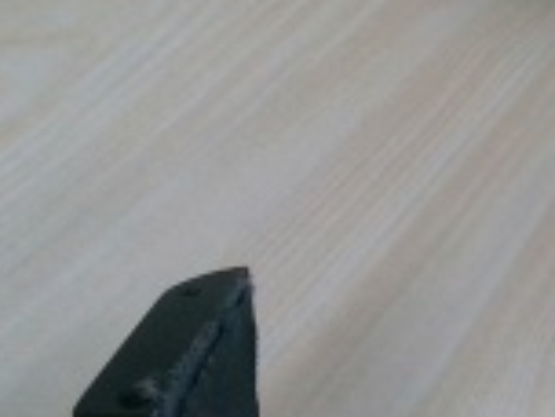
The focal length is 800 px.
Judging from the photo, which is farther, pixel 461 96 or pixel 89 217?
pixel 461 96

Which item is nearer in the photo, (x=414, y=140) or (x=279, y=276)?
(x=279, y=276)

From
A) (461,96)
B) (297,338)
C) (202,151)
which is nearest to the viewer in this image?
(297,338)

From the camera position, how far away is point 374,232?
20.8 cm

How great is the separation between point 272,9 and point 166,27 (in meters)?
0.034

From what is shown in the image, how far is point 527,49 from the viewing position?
0.869ft

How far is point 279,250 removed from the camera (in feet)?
0.652

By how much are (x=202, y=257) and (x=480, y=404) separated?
0.248 ft

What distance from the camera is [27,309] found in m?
0.177

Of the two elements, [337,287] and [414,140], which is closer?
[337,287]

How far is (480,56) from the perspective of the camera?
25.7 cm

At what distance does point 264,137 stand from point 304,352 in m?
0.063

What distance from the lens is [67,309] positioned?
17.9 centimetres

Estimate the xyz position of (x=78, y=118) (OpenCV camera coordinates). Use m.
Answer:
(-0.048, -0.022, 0.208)

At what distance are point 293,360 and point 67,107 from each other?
3.36 inches

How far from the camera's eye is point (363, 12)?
255 mm

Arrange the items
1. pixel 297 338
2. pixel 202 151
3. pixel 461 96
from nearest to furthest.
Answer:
pixel 297 338
pixel 202 151
pixel 461 96

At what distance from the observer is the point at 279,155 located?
0.216 m

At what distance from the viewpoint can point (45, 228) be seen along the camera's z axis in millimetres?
189

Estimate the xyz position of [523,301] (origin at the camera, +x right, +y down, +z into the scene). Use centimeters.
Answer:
(6.6, 2.5, 20.5)

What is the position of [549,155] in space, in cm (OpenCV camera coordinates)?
(8.5, -1.7, 23.9)

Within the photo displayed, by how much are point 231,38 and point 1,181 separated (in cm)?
7.8

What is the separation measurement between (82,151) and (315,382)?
0.080m
